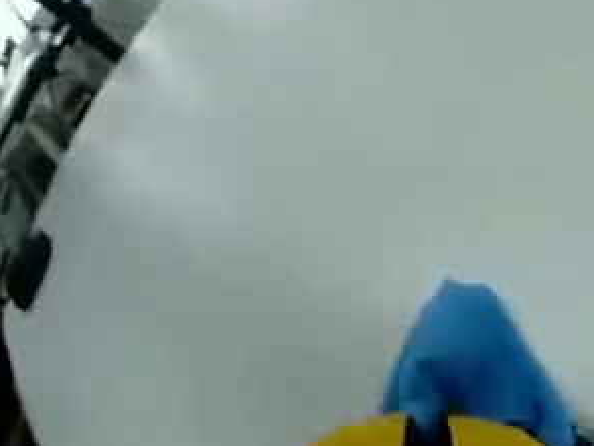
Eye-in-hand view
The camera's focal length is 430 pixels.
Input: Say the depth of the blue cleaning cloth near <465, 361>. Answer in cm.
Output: 11.0
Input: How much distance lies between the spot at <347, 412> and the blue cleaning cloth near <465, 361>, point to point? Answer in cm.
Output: 6.1
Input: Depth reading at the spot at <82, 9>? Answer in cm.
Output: 69.4
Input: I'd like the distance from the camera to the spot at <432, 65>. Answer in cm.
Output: 19.5
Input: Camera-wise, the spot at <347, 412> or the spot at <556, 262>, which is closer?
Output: spot at <556, 262>
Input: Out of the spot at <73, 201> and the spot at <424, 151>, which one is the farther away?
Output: spot at <73, 201>
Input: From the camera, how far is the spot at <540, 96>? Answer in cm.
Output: 15.2
